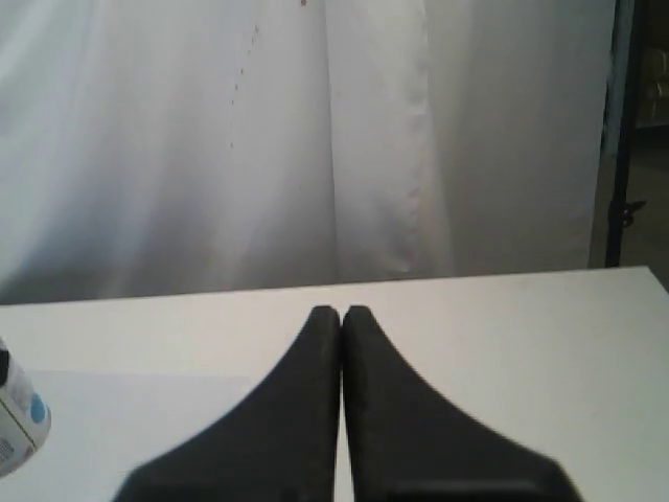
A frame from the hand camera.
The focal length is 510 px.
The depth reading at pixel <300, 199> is eight hundred twenty-eight millimetres.
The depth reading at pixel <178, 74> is seven hundred fifty millimetres.
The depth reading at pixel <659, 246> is two thousand thirty-five millimetres.
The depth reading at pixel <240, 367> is five hundred sixty-seven millimetres.
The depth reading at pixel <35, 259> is eight hundred seventy-one millimetres.
